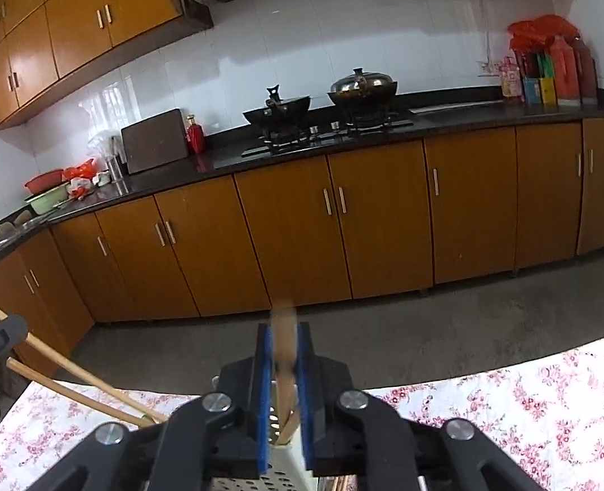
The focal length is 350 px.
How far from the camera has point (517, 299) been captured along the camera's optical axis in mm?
1313

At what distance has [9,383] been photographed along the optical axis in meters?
1.238

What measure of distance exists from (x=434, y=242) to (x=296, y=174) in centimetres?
63.5

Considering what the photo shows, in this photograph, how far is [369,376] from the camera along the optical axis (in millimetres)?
1178

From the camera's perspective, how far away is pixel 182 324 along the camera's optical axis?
1.727m

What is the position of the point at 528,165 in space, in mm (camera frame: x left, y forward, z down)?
(-938, 1179, -328)

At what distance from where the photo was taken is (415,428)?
70 millimetres

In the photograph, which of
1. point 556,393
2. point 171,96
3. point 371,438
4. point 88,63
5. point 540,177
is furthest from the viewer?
point 171,96

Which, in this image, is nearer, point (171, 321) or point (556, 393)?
point (556, 393)

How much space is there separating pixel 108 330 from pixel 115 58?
1564 millimetres

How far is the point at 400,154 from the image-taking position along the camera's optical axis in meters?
1.232

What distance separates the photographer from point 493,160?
3.916 ft

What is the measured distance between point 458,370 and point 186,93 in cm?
186.8

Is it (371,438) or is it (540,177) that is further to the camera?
(540,177)

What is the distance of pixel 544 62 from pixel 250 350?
2.059 metres

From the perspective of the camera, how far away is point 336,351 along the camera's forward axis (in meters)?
1.338

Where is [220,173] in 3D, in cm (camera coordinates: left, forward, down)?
(32.2, 132.7, -28.8)
